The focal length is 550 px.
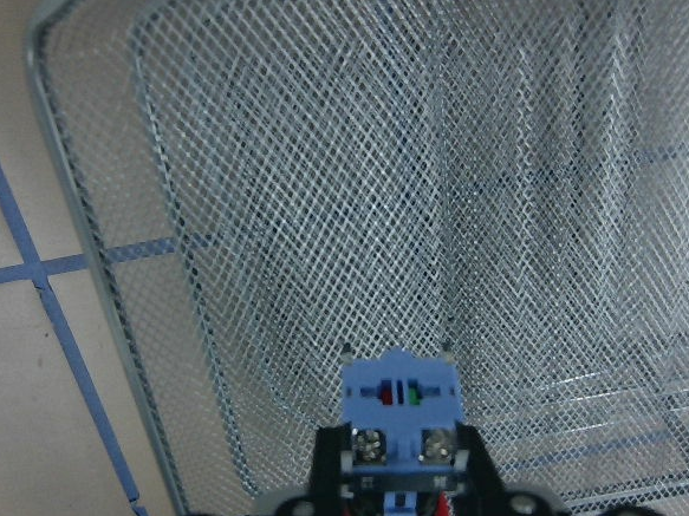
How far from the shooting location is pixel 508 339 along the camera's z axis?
34.7 cm

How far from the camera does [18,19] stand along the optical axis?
0.944 ft

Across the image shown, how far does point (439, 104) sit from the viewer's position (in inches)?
11.83

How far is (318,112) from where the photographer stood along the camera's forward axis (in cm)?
30.1

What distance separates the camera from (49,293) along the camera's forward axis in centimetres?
34.9

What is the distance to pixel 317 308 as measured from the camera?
345 mm

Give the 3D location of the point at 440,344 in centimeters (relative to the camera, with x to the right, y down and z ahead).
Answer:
(6.1, 5.5, 34.8)

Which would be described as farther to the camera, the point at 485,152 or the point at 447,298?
the point at 447,298

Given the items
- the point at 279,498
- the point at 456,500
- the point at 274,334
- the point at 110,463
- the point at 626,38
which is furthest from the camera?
the point at 110,463

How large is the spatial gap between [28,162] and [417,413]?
0.28 m

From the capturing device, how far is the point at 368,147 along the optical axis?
30.8 centimetres

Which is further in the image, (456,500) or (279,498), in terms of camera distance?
(456,500)

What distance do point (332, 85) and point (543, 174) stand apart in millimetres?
129

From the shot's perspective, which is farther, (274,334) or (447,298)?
(274,334)

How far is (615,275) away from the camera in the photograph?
0.34 metres

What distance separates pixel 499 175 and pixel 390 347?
0.413 ft

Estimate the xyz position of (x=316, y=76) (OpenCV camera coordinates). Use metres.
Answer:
(-0.015, -0.097, 0.294)

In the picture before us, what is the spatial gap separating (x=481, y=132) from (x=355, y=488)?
217 mm

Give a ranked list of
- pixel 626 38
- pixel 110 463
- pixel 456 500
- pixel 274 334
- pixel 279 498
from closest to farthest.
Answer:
pixel 279 498 → pixel 456 500 → pixel 626 38 → pixel 274 334 → pixel 110 463

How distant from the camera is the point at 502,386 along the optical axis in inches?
14.04

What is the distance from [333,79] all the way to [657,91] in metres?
0.18

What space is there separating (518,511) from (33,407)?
37.0 centimetres

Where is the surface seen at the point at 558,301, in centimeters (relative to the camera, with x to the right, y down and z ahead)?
(13.3, 2.7, 34.0)
